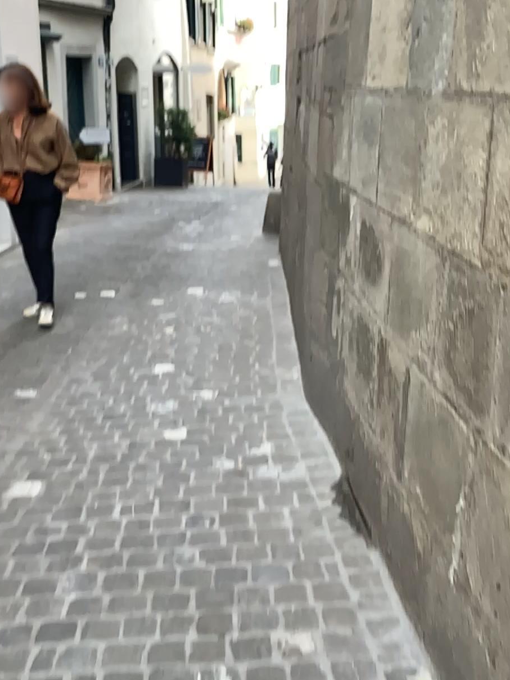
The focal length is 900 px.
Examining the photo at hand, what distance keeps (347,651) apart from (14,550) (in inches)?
44.4

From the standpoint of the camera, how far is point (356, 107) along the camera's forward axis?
313 centimetres

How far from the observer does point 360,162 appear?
10.1 feet

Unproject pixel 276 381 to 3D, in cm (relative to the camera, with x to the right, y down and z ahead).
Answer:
(10, 20, 441)

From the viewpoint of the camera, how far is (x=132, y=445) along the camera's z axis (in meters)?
3.64

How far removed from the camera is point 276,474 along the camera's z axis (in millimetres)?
3315

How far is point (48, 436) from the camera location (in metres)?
3.76

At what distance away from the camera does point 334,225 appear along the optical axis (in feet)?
12.1

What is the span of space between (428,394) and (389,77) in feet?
3.16

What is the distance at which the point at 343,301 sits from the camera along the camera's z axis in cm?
341

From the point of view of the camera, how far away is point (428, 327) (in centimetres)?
227

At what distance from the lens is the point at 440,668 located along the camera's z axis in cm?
218

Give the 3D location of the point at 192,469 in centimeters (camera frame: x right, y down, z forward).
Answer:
(-24, 48, 338)

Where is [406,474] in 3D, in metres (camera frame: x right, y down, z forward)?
(0.41, 0.37, 2.49)
